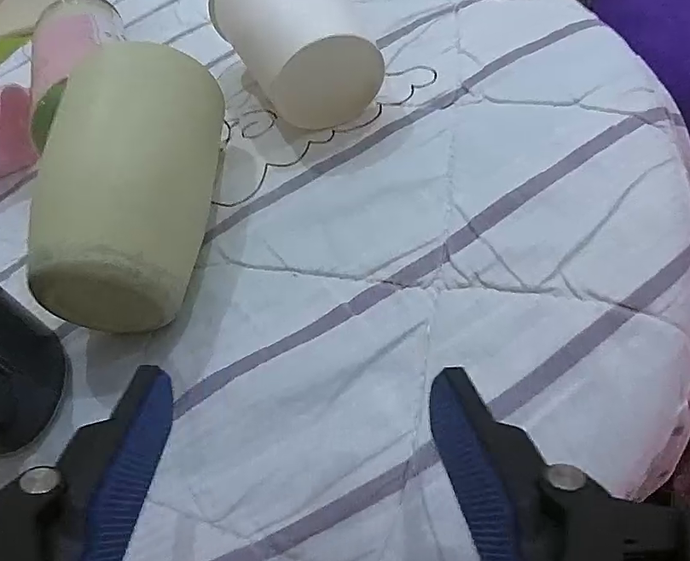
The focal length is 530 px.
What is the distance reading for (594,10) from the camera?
53.7cm

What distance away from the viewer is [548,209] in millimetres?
189

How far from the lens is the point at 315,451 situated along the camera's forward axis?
0.161m

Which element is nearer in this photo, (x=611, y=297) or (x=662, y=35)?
(x=611, y=297)

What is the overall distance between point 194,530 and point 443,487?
80 mm

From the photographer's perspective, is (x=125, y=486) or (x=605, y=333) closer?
(x=125, y=486)

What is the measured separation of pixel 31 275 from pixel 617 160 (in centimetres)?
23.0

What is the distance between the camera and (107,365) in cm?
19.7

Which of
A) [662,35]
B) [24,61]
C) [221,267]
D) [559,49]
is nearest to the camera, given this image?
[221,267]

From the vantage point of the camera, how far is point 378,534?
143 millimetres

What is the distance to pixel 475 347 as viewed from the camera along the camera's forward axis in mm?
168

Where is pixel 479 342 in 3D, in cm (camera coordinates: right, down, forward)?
(4.4, 2.1, 16.9)

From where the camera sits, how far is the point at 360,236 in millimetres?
201

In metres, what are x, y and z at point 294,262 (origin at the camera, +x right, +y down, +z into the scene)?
(-0.019, -0.007, 0.202)

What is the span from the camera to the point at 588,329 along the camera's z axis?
163 millimetres

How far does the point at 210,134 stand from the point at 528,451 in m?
0.175

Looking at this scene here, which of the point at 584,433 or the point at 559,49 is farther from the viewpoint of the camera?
the point at 559,49

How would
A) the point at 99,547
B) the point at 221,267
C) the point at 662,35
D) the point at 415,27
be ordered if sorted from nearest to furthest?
the point at 99,547 → the point at 221,267 → the point at 415,27 → the point at 662,35

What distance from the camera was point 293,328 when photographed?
7.33 inches

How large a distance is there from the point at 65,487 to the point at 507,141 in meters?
0.201

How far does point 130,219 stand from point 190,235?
0.029m

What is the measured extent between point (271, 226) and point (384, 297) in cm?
6.0

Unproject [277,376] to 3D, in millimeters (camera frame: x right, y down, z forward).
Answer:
(-23, 33, 177)
